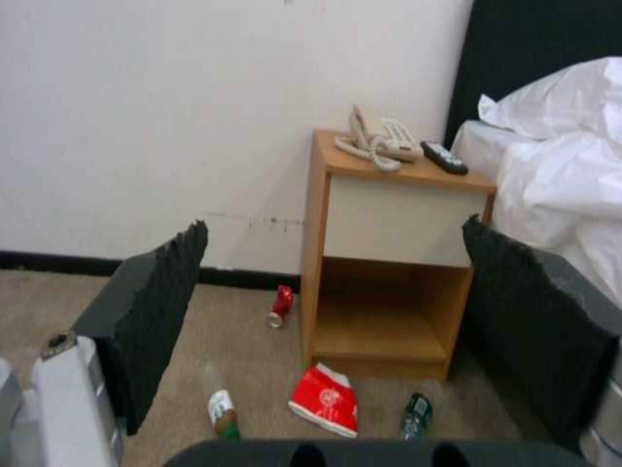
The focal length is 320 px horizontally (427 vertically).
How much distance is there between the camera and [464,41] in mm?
936

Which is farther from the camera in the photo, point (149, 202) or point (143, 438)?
point (149, 202)

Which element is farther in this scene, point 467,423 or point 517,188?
point 467,423

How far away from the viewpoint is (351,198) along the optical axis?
0.72m

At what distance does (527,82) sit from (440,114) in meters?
0.24

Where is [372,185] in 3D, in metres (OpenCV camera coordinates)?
(0.132, -0.086, 0.708)

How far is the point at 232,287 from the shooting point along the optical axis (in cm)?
112.6

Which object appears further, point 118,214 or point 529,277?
point 118,214

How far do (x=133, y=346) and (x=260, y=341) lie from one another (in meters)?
0.92

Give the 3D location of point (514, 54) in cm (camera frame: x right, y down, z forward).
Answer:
(58.3, -39.4, 90.6)

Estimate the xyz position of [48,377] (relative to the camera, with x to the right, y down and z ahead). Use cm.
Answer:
(-5.2, 2.1, 6.1)

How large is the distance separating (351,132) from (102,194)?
795 mm

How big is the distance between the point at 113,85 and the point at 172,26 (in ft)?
0.71

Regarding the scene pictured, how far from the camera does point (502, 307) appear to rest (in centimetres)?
10.3

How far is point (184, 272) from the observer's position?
10.2 cm

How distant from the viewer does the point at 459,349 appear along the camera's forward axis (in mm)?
1015

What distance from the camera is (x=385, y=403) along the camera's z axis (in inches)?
33.36

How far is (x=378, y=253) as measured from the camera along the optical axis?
770mm

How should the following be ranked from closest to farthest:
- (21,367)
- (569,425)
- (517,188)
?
(569,425) < (517,188) < (21,367)

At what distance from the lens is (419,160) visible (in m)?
0.80

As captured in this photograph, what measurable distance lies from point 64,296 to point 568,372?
124.0cm

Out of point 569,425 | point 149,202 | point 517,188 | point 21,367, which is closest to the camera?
point 569,425

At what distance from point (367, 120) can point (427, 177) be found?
18.7cm
